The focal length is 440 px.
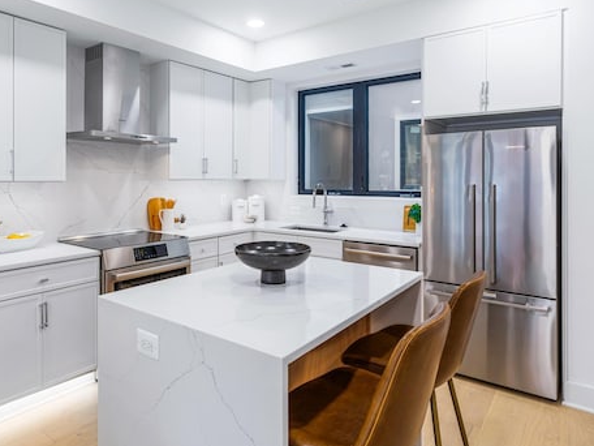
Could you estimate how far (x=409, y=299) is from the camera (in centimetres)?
231

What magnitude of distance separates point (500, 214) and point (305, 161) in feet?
7.74

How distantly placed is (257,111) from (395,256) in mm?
2133

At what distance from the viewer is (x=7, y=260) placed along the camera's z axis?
2.52 metres

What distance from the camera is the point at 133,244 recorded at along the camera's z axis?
3155 mm

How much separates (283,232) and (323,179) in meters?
1.01

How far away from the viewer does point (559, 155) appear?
2943 millimetres

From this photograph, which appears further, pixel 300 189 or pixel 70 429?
pixel 300 189

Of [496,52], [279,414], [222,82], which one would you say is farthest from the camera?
[222,82]

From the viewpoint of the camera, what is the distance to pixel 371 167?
4405 mm

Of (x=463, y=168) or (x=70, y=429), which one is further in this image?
(x=463, y=168)

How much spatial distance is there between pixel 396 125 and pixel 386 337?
264 centimetres

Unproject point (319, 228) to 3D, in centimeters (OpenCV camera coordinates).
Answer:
(21, 5, 434)

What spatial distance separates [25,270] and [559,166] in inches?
133

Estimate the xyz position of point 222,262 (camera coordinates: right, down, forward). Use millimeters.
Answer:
(-675, 352, 3922)

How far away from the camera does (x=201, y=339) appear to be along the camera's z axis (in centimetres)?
139

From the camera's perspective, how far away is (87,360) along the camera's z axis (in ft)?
9.59

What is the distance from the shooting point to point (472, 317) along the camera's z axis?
1.86 metres

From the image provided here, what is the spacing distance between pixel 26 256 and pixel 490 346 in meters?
3.07

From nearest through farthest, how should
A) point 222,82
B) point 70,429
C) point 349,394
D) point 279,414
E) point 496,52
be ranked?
point 279,414
point 349,394
point 70,429
point 496,52
point 222,82

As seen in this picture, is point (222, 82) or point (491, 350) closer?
point (491, 350)

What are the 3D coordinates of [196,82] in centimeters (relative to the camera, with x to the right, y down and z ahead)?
(-93, -129, 395)

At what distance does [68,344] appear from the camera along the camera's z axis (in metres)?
2.80
